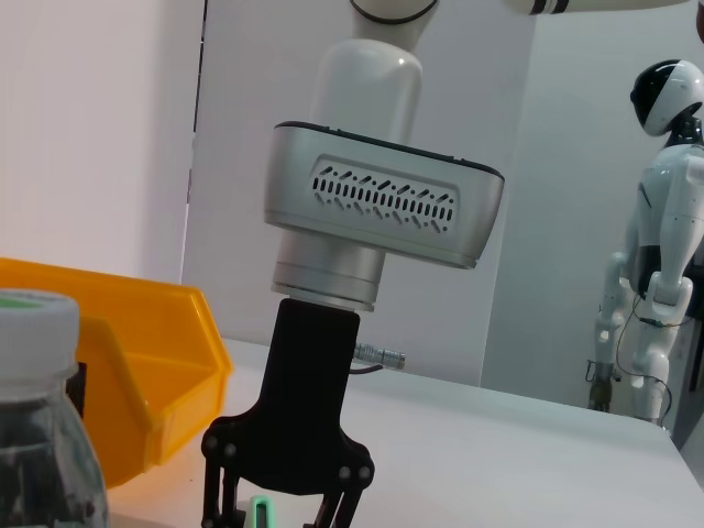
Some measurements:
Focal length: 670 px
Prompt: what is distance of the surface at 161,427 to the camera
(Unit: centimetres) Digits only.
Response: 41.8

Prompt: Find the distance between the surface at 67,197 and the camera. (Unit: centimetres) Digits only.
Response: 65.3

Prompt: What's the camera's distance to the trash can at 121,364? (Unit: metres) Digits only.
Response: 0.408

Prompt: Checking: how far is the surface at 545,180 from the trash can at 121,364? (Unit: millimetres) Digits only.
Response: 2278

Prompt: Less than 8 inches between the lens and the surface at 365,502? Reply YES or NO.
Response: NO

